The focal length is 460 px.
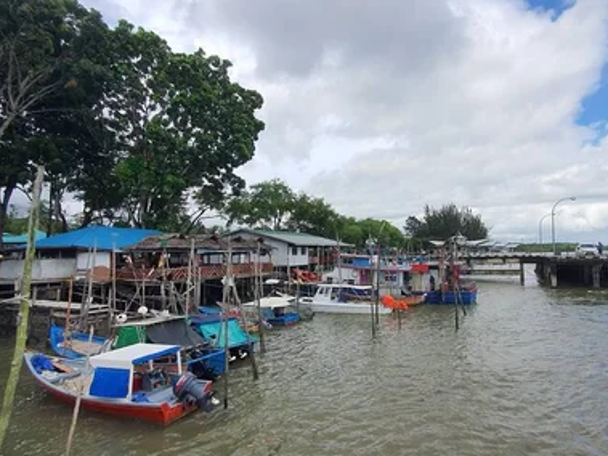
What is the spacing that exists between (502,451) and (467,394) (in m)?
4.26

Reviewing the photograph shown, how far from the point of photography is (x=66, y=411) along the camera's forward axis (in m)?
15.0

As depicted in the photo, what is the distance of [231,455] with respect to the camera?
11731 millimetres

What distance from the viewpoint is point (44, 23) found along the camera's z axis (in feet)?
97.6

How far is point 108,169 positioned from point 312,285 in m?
18.7

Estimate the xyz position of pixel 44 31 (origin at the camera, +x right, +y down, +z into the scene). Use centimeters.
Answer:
(-1503, -1159, 2958)

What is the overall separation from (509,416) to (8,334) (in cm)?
2551

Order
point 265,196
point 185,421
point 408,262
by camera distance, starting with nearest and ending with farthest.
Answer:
point 185,421 < point 408,262 < point 265,196

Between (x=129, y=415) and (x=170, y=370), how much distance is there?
199cm

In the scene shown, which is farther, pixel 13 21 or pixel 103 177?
pixel 103 177

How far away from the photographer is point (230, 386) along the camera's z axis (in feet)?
55.8

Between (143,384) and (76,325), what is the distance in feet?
26.4

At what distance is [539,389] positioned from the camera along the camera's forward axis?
15070 millimetres

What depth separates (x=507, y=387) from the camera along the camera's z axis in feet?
50.8

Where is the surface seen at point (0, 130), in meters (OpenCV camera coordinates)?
(-18.33, -5.97, 31.28)

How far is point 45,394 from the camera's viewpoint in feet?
54.3

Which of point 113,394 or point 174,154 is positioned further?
point 174,154

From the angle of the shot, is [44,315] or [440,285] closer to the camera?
[44,315]

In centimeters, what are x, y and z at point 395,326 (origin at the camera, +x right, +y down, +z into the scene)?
(583, 623, 2819)

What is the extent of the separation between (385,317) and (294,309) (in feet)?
21.7

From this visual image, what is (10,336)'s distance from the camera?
26532mm

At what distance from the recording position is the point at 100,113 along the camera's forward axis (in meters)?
36.6

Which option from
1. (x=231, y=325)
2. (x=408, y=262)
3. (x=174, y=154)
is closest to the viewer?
(x=231, y=325)
